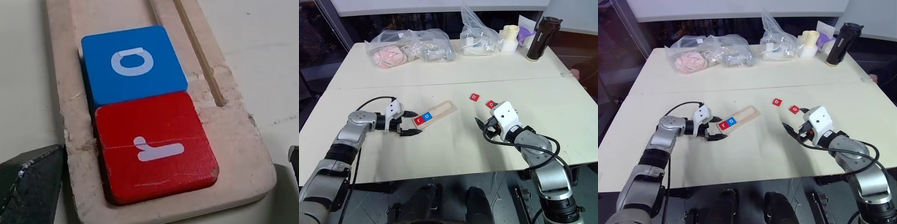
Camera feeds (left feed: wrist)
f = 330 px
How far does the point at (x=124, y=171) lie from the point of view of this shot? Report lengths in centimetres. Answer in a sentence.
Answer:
In this image, the depth of the point at (x=124, y=171) is roughly 8.9 cm.
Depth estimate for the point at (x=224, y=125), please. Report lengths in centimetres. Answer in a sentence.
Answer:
In camera coordinates, the point at (x=224, y=125) has a depth of 10.7 cm.
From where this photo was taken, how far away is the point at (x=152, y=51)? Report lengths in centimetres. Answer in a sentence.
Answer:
From the lens, the point at (x=152, y=51) is about 11.4 cm away.
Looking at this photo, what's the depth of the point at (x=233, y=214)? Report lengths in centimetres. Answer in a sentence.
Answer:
The camera is separated from the point at (x=233, y=214) by 9.6 cm.
